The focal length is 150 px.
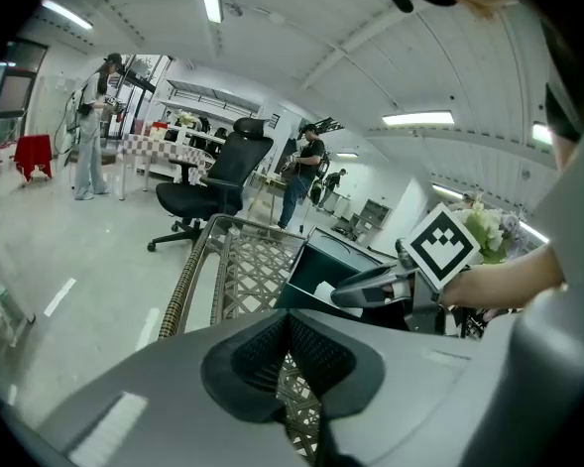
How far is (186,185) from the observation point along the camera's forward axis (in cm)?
101.1

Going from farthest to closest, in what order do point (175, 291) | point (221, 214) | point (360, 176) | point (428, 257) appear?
1. point (360, 176)
2. point (221, 214)
3. point (175, 291)
4. point (428, 257)

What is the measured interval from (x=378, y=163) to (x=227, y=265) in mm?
5306

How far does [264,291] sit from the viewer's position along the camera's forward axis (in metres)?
0.236

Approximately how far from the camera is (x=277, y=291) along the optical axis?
0.253 meters

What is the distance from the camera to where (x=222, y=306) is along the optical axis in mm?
177

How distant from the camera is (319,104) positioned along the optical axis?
9.029ft

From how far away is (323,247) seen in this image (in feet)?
1.025

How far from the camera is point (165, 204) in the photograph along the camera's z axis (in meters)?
0.732

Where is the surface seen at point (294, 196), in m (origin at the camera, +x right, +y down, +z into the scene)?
(0.043, -0.537, 2.151)

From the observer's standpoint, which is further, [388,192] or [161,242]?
[388,192]

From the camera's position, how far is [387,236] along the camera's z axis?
12.703 feet

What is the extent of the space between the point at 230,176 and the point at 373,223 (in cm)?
395.2

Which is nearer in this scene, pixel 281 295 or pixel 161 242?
pixel 281 295

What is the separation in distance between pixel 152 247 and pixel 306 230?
8.723ft

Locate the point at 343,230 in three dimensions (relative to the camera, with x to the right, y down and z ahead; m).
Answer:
(1.546, -0.095, 4.362)

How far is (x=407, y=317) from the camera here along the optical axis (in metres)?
0.149

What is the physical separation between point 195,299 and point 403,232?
17.220ft

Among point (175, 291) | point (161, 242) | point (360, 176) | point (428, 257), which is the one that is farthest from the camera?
point (360, 176)

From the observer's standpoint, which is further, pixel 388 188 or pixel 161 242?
pixel 388 188

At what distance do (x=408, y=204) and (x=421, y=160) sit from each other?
125.7 centimetres

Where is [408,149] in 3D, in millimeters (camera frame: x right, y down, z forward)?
(2864, -2094, 2875)

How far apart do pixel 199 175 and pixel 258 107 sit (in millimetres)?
1682
